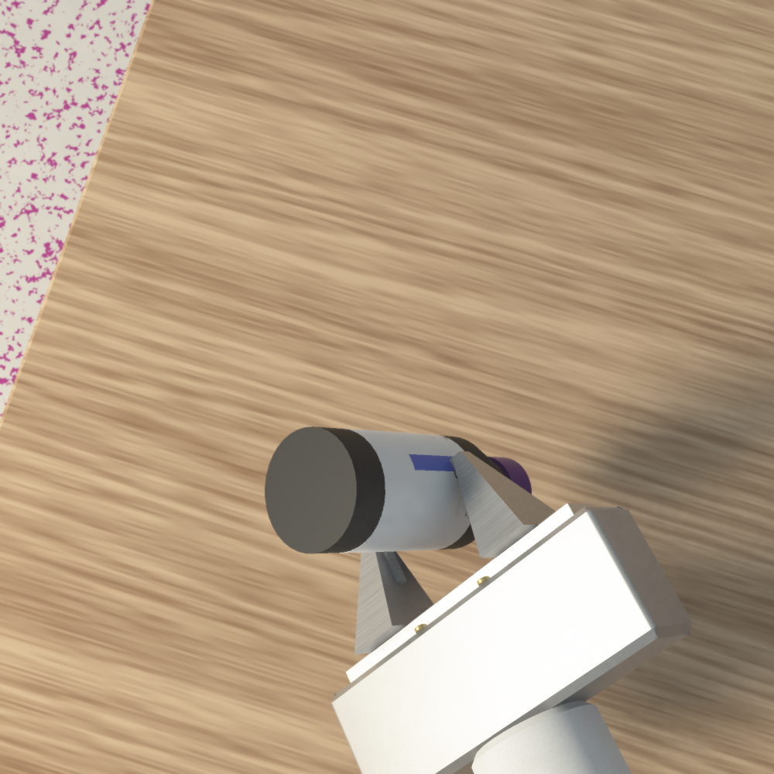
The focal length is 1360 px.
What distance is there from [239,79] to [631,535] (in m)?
0.302

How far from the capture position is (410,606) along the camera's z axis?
0.517 metres

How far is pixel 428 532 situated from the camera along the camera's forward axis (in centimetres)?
50.0

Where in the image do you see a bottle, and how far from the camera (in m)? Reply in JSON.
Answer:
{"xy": [372, 491], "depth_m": 0.469}

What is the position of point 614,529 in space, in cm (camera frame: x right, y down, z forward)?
(7.6, 4.8, 45.7)

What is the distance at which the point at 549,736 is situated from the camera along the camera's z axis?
1.487 ft

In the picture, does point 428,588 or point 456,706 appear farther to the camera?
point 428,588

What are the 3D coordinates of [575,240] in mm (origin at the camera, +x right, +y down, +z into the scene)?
(86, -67, 625)

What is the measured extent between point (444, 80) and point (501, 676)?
29.5cm

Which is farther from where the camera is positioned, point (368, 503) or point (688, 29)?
point (688, 29)

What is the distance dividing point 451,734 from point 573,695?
0.051 meters

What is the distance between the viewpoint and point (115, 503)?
600mm

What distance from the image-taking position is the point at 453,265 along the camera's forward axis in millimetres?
622

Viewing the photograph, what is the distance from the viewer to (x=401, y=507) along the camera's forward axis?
1.578 feet

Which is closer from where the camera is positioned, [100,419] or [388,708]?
[388,708]

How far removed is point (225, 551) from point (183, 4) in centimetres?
25.8

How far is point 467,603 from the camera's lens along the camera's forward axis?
0.483 metres

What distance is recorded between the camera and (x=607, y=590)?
447 mm
